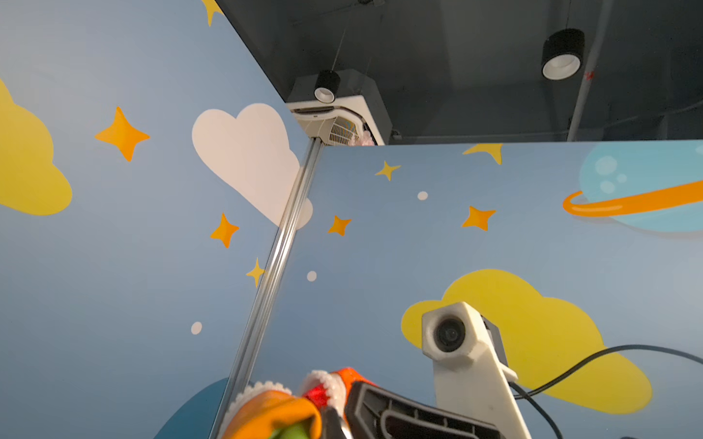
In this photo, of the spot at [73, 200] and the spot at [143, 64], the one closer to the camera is the spot at [73, 200].
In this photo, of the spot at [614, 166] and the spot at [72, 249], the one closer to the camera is the spot at [72, 249].
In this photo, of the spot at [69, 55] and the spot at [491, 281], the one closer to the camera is the spot at [69, 55].
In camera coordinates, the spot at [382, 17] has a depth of 2388 millimetres.
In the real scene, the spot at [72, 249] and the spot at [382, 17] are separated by 2481 millimetres, point to point.
